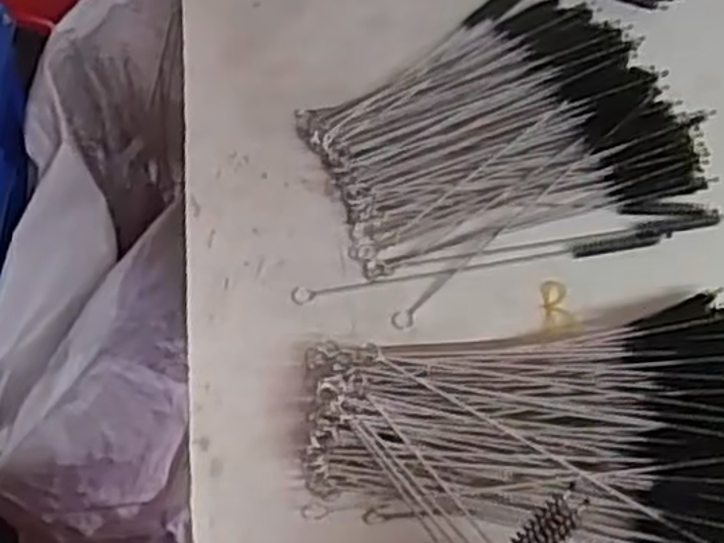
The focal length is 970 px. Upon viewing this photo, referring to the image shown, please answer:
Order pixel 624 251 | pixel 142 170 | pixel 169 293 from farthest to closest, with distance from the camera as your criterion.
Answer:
pixel 142 170
pixel 169 293
pixel 624 251

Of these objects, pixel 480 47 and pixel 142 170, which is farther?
pixel 142 170

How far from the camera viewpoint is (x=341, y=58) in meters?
0.572

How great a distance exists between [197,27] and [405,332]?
24.7 centimetres

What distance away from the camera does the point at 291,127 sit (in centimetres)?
54.5

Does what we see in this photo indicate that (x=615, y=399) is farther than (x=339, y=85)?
No

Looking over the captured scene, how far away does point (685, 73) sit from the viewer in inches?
21.89

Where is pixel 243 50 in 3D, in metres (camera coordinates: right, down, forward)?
(-0.071, -0.132, 0.580)

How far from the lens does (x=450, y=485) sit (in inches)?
15.78

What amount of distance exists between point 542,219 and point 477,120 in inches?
2.69

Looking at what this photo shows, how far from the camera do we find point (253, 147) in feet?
1.750

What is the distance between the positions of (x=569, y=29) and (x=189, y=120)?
22.7cm

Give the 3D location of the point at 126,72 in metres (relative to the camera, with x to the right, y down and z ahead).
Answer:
(-0.210, -0.177, 0.863)

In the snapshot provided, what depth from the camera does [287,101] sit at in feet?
1.825

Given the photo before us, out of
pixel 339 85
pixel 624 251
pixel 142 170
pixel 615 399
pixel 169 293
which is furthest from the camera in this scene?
pixel 142 170

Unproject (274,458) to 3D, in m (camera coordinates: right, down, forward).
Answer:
(-0.038, 0.081, 0.426)

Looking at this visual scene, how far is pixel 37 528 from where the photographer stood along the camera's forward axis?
704mm

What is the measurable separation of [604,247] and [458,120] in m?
0.105

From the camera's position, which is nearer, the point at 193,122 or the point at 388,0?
the point at 193,122

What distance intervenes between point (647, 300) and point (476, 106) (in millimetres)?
142

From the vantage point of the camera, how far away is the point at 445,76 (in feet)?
1.826

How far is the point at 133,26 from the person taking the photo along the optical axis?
2.833 feet

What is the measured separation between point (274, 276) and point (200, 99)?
0.440ft
